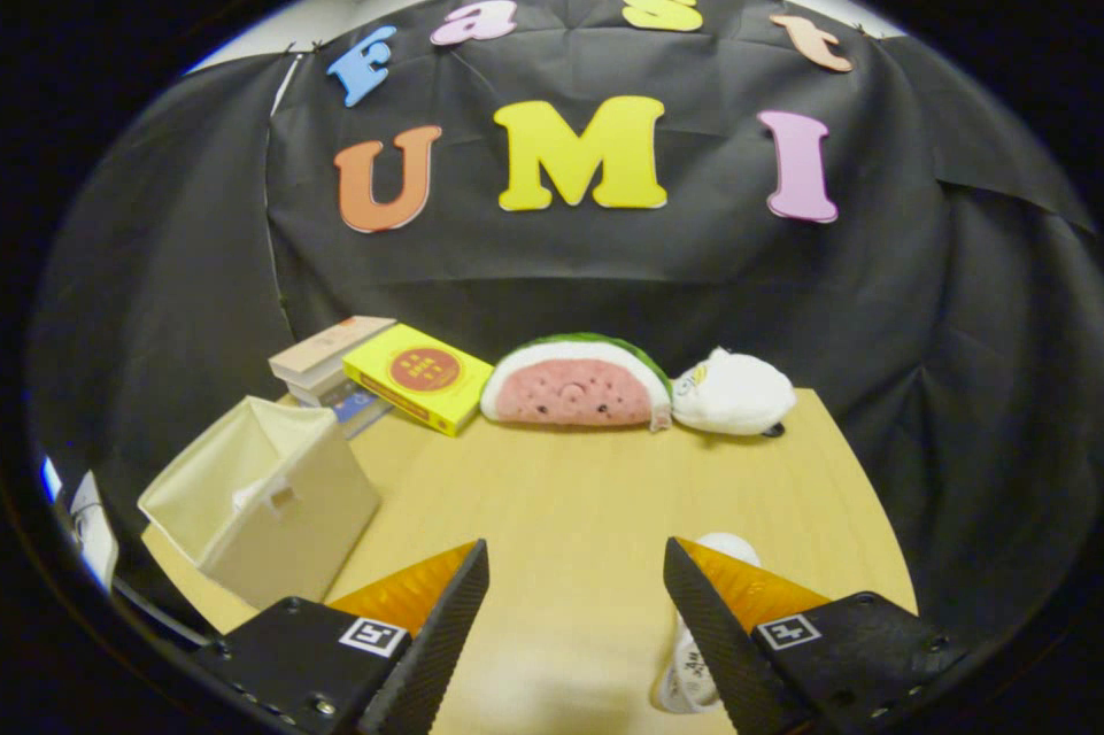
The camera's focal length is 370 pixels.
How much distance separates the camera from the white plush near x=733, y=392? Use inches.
Approx. 19 in
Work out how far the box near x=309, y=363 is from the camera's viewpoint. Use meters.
Approx. 0.54 m
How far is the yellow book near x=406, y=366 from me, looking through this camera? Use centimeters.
Approx. 59 cm
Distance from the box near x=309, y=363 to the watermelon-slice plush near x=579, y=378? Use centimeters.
Approx. 50 cm
